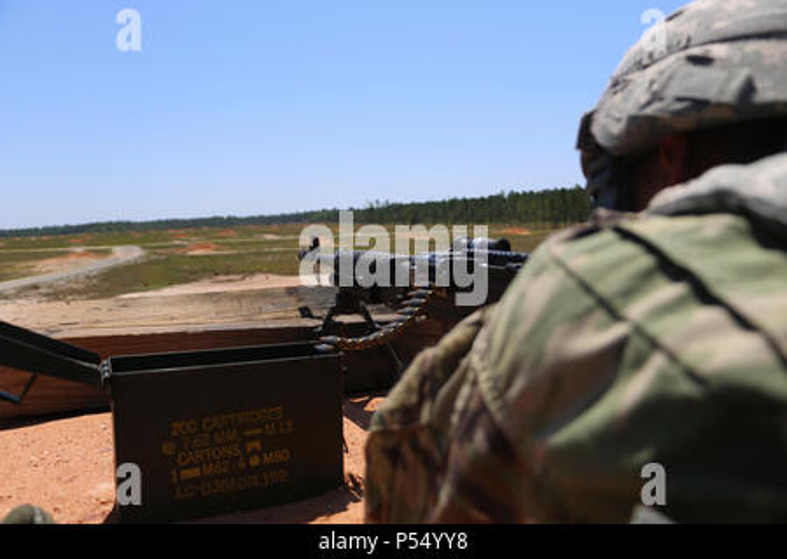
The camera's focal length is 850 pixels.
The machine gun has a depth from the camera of 2.1 meters.
